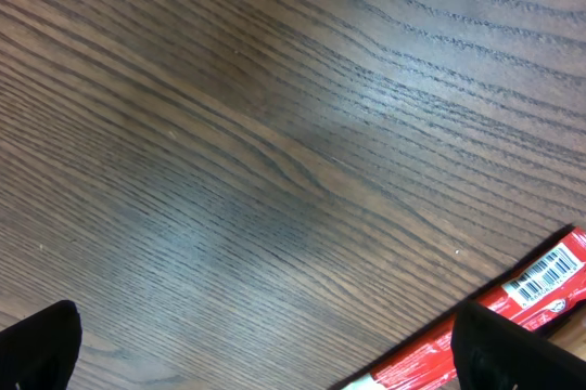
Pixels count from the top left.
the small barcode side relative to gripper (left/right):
Right
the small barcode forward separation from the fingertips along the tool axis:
0.062 m
